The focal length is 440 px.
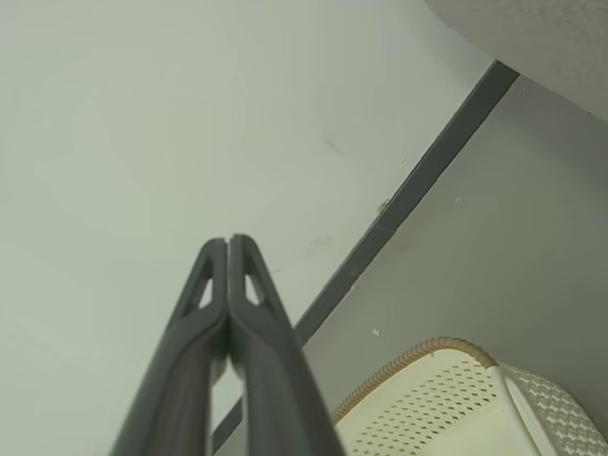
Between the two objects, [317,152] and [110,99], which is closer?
[110,99]

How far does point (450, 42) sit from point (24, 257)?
0.656 metres

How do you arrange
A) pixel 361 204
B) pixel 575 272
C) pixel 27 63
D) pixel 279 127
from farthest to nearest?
pixel 361 204, pixel 279 127, pixel 575 272, pixel 27 63

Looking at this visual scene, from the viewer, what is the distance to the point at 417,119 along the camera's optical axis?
2.103 feet

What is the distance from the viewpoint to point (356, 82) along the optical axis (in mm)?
580

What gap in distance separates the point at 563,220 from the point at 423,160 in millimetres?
199

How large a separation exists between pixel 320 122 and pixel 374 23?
0.425 ft

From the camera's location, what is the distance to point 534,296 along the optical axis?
551 millimetres

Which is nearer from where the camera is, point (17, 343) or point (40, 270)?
point (40, 270)

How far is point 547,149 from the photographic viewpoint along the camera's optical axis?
0.586 m

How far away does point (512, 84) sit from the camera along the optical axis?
0.643m

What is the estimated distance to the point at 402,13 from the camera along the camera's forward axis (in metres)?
0.539

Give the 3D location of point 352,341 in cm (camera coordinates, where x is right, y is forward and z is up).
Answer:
(8.0, 78.9, -19.3)

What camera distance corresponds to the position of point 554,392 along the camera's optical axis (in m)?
0.437

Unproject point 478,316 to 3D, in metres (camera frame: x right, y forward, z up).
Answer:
(0.211, 0.603, -0.109)

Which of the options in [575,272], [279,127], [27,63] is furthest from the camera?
[279,127]

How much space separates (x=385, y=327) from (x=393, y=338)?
0.024 metres

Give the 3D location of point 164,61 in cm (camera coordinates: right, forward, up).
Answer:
(-15.9, 49.7, 19.3)

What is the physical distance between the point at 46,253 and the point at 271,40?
0.451 metres

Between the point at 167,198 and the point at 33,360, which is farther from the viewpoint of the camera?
the point at 33,360

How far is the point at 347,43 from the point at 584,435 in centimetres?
44.5

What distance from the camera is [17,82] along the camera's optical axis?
460 millimetres

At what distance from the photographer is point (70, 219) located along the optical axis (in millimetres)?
598
